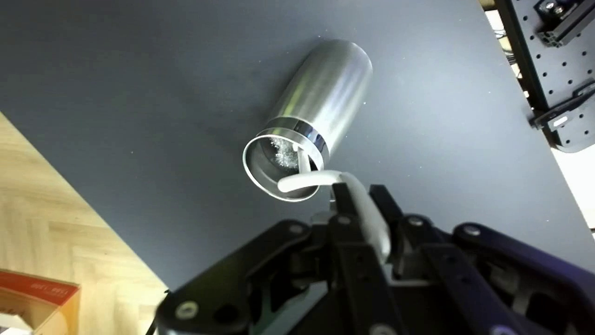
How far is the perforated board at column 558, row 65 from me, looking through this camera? Looks like 20.2 inches.
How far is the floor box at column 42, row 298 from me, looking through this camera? Looks like 55.0 inches.
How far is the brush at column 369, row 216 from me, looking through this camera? Looks like 5.4 inches.
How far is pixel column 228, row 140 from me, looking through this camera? Looks like 21.8 inches.
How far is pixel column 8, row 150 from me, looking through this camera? Looks like 51.3 inches.
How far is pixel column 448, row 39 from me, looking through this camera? Looks like 19.8 inches.
